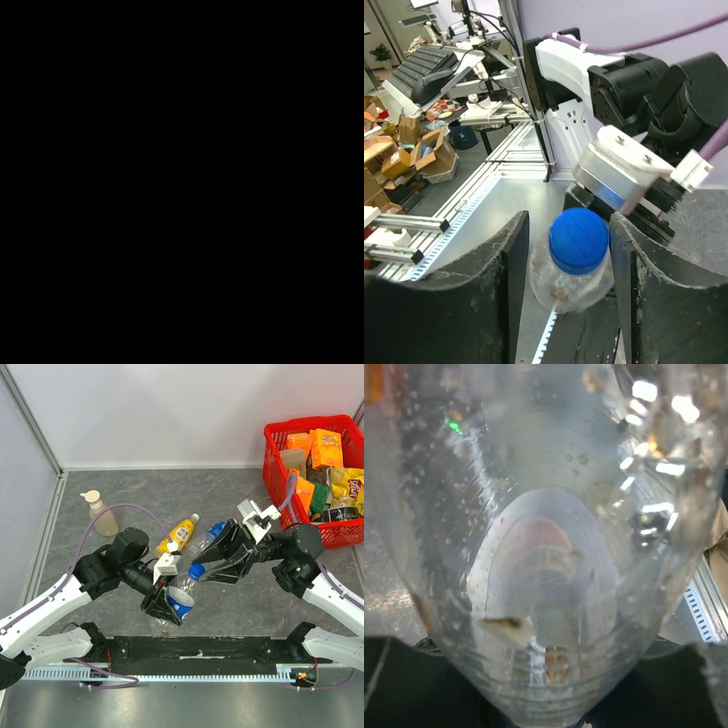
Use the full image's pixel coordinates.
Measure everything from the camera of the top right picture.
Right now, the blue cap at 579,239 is 1.4 cm from the gripper tips.
